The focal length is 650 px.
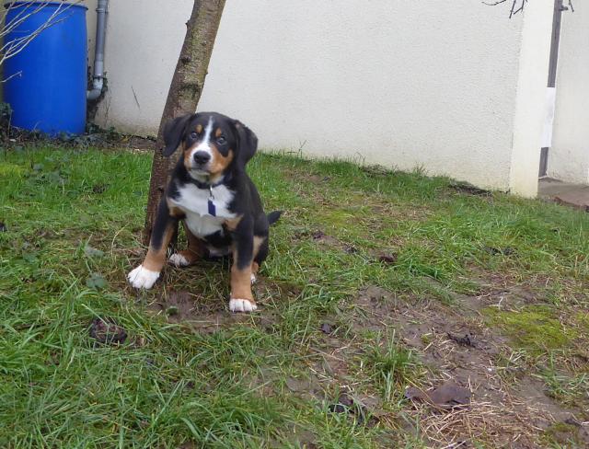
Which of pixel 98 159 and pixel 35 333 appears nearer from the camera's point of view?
pixel 35 333

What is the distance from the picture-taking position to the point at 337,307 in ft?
10.5

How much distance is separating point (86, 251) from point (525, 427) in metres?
2.19

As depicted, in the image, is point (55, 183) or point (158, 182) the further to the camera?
point (55, 183)

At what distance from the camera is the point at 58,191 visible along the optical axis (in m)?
4.66

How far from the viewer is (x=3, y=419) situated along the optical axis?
2.09 meters

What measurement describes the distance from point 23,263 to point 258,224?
3.76ft

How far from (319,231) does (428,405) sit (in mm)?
1875

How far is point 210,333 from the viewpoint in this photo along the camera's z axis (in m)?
2.81

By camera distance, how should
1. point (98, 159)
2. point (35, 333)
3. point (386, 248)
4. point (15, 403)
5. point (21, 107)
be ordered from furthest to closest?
point (21, 107), point (98, 159), point (386, 248), point (35, 333), point (15, 403)

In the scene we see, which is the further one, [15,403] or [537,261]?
[537,261]

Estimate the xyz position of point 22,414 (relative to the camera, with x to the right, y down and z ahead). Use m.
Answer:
(-0.88, 0.62, 2.13)

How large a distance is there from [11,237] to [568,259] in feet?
11.2

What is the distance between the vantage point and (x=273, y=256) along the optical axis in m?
3.68

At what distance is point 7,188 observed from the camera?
4.53 meters

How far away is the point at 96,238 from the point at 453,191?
135 inches

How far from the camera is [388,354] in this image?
109 inches

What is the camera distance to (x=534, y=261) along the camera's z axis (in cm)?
419

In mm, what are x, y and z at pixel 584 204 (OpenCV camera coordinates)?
(2954, -201, 6660)

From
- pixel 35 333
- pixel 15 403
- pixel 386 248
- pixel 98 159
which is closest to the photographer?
pixel 15 403

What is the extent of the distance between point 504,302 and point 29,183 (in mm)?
3339

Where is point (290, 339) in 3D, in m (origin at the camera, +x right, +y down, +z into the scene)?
(-0.02, 0.50, 2.87)

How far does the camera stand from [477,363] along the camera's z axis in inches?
115
